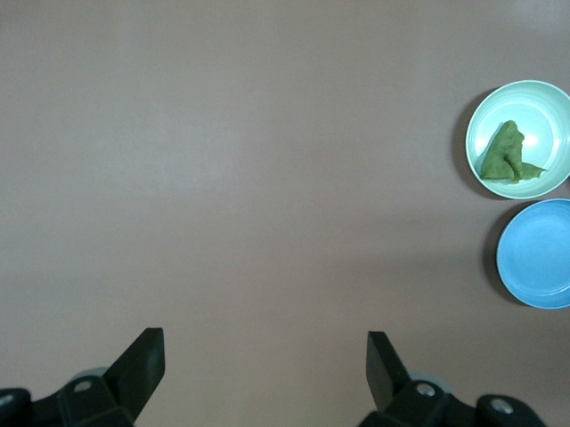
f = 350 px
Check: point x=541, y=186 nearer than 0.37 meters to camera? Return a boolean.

false

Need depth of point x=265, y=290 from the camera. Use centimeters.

The depth is 63.8 centimeters.

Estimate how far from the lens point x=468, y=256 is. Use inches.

Depth: 24.7 inches.

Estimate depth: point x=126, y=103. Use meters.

It's 0.607 meters away.

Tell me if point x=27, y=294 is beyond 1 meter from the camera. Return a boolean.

false

